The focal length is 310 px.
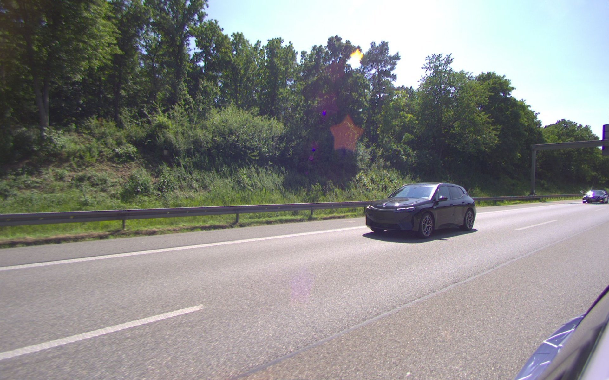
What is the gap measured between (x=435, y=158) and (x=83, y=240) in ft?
115

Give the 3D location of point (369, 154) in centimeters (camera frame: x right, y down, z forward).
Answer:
(649, -288, 2951)

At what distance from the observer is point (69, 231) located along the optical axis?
908cm

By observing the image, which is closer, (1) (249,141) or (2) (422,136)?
(1) (249,141)

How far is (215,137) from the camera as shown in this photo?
19.9 m

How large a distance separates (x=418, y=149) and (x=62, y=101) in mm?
35850

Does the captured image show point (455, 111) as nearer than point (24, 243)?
No

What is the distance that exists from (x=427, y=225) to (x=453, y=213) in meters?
1.63

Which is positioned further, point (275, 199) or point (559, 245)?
point (275, 199)

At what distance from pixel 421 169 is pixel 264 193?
74.6ft

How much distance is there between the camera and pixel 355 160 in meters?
27.7

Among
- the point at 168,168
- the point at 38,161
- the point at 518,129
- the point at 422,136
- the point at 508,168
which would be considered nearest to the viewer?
the point at 38,161

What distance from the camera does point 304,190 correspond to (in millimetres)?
19722

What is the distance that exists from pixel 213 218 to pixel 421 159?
2609 centimetres

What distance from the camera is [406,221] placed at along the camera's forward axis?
30.8 feet

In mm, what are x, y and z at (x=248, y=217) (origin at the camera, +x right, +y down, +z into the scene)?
(-2550, 1488, 15475)

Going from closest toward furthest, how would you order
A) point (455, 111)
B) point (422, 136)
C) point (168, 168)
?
1. point (168, 168)
2. point (455, 111)
3. point (422, 136)

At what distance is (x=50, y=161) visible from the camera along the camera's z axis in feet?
46.2

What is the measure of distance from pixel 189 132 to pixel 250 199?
19.9 feet

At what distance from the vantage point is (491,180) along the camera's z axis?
44242 mm

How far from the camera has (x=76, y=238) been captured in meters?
8.96

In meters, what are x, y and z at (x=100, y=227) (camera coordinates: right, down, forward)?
(-7.41, 1.48, 11.68)

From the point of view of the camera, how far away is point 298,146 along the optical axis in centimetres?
2284
